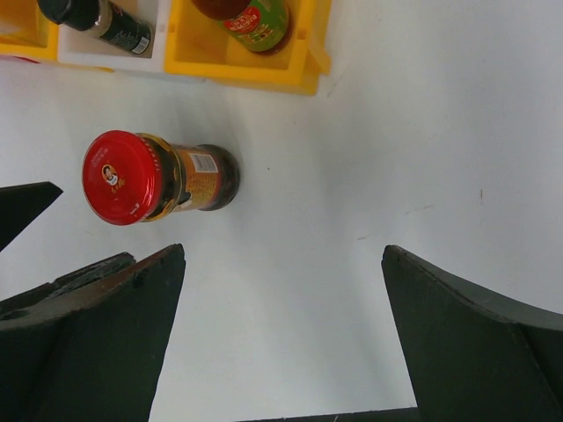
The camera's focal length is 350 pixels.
**Does the extended centerline of the gripper come within 50 millimetres of the red-lidded jar at (139, 178)? Yes or no?**
no

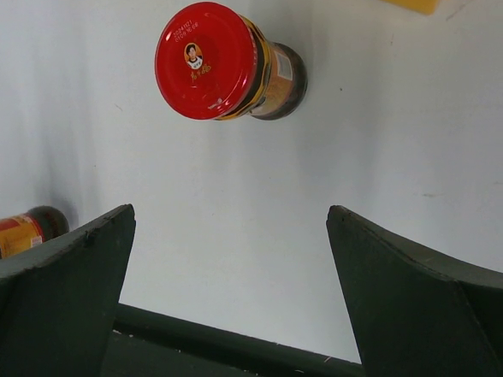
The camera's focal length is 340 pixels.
**Does the extended centerline of the gripper come within 50 millimetres of the red-lidded jar at (218, 69)? Yes or no?**
yes

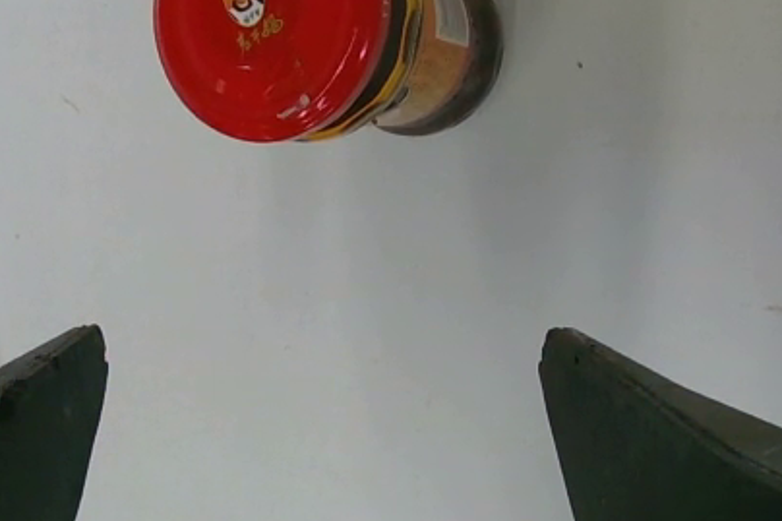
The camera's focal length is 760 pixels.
**Does the extended centerline of the gripper come within 9.3 millimetres of the red-lidded jar? Yes or no?**
no

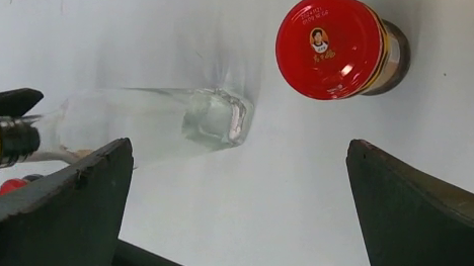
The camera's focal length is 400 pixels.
**Does the extended centerline of the gripper come within 40 millimetres of the red-lidded jar at (337, 52)? Yes or no?**
no

